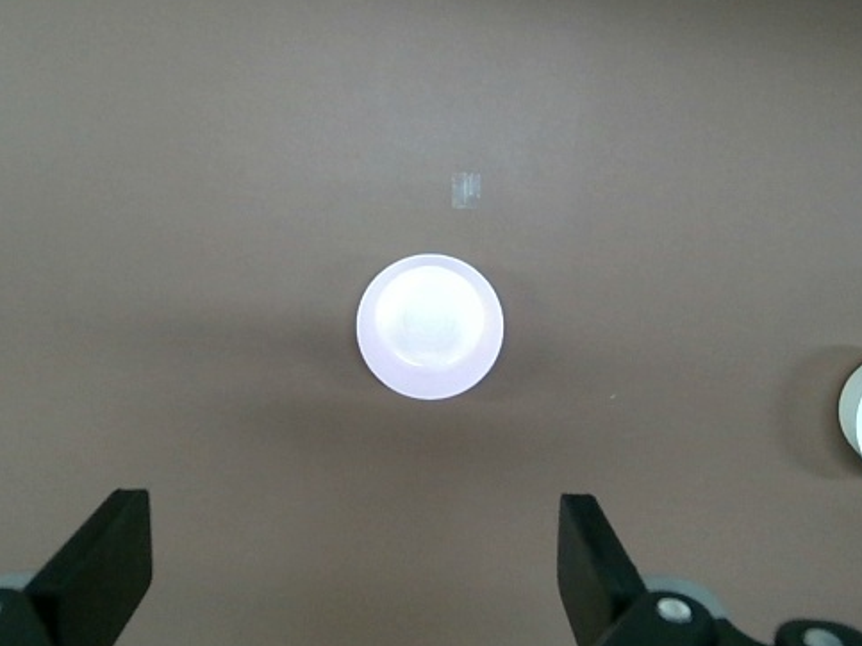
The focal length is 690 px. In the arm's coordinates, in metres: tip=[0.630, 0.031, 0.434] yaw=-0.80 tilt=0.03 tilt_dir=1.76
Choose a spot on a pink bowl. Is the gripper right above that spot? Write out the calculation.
Pink bowl: at (429, 325)
Spot straight below the gripper: (404, 282)
Offset right in the image ≈ 0.020 m
Offset up in the image ≈ -0.038 m
Image right, in the arm's axes = (cos(yaw), sin(yaw)) = (cos(-0.80), sin(-0.80)) = (0.697, -0.717)
Image up, in the arm's axes = (-sin(yaw), cos(yaw)) = (0.717, 0.697)
Move = offset right × image right + offset up × image up = 0.020 × (0.697, -0.717) + (-0.038) × (0.717, 0.697) = (-0.013, -0.041) m
Target = tip + move = (0.630, 0.031) + (-0.013, -0.041) = (0.617, -0.010) m
Distance to move = √((-0.013)² + (-0.041)²) = 0.043 m
Lined up (within 0.02 m)? 0.043 ≥ 0.02, so no
